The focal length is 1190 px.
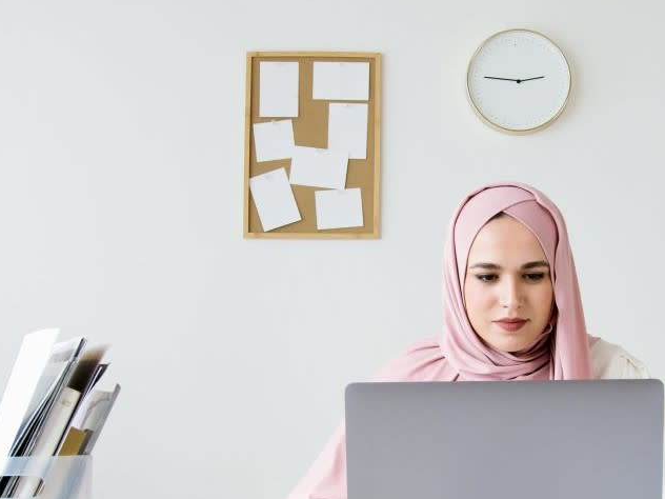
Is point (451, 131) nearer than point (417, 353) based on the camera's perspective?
No

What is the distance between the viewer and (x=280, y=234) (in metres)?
3.02

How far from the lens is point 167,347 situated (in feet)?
9.98

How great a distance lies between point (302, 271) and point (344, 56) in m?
0.55

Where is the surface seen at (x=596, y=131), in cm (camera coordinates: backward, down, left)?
(-298, -30, -67)

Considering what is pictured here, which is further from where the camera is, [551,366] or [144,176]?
[144,176]

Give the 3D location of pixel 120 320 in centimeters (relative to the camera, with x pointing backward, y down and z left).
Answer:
(-306, 18, 52)

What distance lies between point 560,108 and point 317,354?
2.85ft

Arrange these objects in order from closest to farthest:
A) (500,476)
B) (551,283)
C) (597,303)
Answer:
(500,476) < (551,283) < (597,303)

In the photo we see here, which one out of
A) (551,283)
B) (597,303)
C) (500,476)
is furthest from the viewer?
(597,303)

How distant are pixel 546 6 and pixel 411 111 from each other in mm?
438

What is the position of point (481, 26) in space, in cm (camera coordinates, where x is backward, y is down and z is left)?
(-301, -57, -38)

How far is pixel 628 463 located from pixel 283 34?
2.10 meters

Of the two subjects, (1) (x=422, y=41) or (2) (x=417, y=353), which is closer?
(2) (x=417, y=353)

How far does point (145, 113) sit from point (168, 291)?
453 mm

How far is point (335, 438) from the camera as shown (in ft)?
6.24

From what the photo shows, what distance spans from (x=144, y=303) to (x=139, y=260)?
0.36ft

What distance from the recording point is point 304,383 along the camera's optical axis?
3016 mm

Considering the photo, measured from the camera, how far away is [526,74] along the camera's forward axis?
9.78 ft

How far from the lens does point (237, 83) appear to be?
3.06m

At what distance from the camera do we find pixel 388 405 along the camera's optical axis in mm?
1182

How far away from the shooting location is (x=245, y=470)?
9.89 ft

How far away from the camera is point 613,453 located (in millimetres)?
1136
